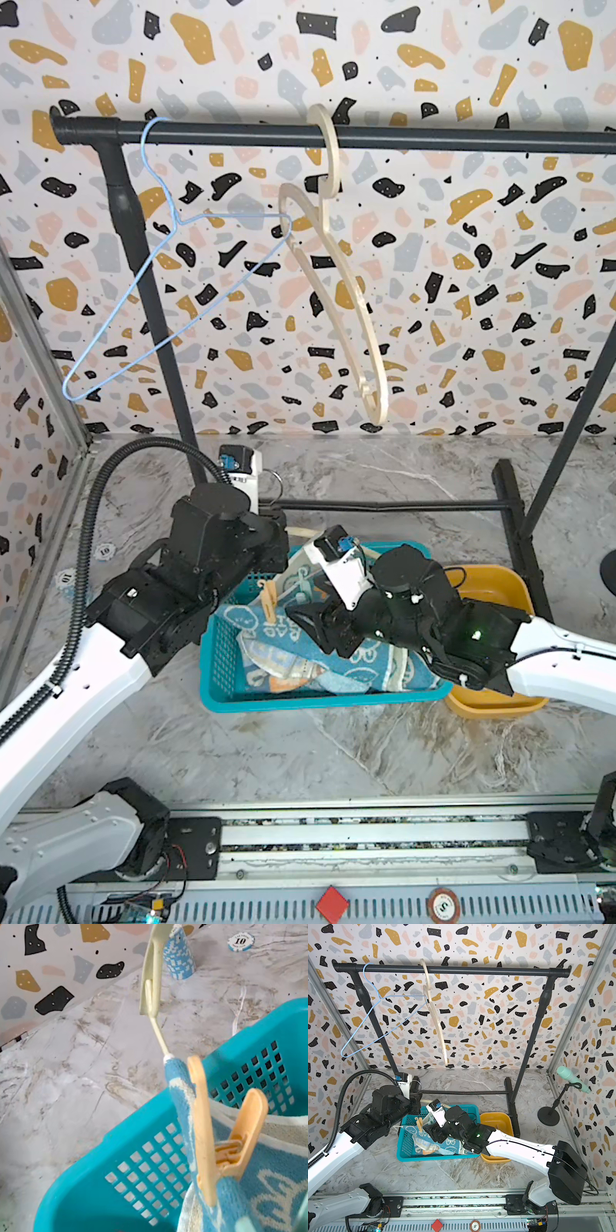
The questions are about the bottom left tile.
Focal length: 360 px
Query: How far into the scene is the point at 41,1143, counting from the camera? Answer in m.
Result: 0.440 m
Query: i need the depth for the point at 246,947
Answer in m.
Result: 0.494 m
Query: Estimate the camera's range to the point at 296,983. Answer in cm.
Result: 42.6 cm
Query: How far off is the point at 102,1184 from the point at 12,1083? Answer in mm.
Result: 278 mm
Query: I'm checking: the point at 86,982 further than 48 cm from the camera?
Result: yes
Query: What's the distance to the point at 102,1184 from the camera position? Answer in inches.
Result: 11.0 in
